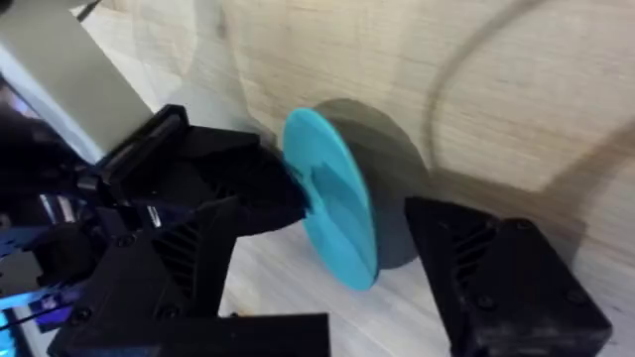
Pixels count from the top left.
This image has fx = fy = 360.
1. The spot at (180, 79) and the spot at (432, 96): which of them is farther from the lens? Format: JSON
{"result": "spot at (180, 79)"}
2. Compute the depth difference, the spot at (61, 102) minus the spot at (560, 233). (Unit: mm) Format: JSON
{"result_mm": 52}
3. What distance is there between the spot at (339, 287) and the spot at (374, 189)? (Unit: mm) Format: JSON
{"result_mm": 97}
4. Which sits in front relative to the camera, the spot at (103, 185) or the spot at (339, 287)? Format: JSON
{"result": "spot at (103, 185)"}
5. Tell me how far into the scene the spot at (374, 189) sits, measured from the camera. (Unit: mm) Format: JSON
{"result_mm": 222}
6. Could you work out the distance between the spot at (560, 233) and the spot at (103, 185)? (Unit: mm) Format: JSON
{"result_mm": 238}
7. how far the spot at (432, 96) from the spot at (61, 102)
(Unit: mm) Format: JSON
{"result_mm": 206}
